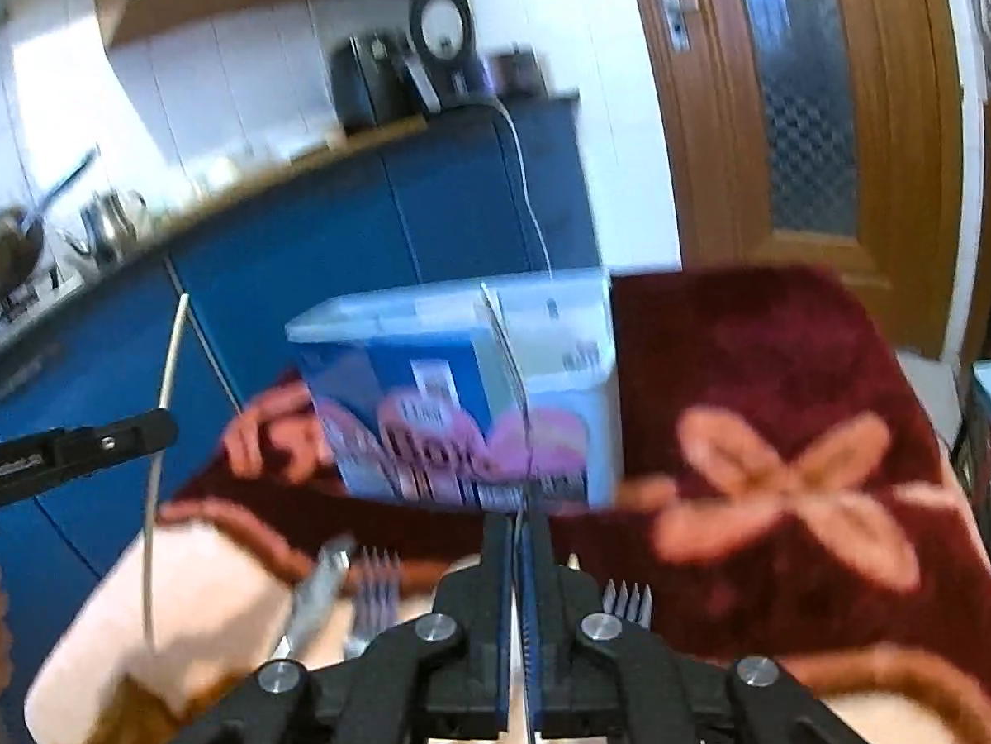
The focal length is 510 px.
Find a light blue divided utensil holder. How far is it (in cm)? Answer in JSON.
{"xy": [415, 387], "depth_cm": 24.7}
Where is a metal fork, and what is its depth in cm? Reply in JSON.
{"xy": [378, 569], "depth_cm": 25.9}
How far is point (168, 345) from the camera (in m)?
0.642
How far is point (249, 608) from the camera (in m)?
0.254
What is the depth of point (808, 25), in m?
0.835
